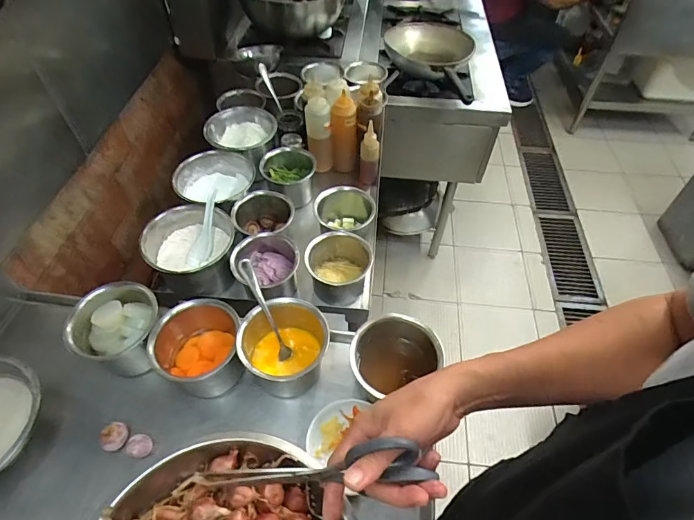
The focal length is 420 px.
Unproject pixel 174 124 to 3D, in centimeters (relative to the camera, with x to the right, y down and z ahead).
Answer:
(-49.8, -39.0, 120.0)

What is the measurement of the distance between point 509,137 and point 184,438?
7.650 feet

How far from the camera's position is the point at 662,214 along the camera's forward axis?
2.040 metres

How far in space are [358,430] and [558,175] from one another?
88.27 inches

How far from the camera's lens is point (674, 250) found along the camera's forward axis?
1919mm

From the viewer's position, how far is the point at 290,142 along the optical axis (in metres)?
0.953

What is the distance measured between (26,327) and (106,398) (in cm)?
19.1

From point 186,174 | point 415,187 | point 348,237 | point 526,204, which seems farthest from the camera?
point 526,204

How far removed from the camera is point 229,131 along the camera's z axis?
95.8 centimetres

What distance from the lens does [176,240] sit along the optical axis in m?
0.793

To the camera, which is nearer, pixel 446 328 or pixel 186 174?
pixel 186 174

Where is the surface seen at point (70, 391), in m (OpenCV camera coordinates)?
(-0.411, 0.195, 0.619)

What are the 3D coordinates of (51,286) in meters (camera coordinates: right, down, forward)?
(-0.573, 0.052, 0.808)

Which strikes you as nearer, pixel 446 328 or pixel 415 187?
pixel 415 187

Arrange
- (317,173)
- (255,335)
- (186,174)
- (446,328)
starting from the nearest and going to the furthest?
(255,335)
(186,174)
(317,173)
(446,328)

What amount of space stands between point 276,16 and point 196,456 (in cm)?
109.0

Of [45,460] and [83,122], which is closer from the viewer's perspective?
[45,460]

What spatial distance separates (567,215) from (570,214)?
0.017 m

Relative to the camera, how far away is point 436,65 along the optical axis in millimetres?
1245

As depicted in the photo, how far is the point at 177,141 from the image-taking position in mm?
1228

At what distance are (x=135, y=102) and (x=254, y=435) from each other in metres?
0.909

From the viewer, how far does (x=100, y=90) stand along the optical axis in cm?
102.6

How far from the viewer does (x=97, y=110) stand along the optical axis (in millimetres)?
959
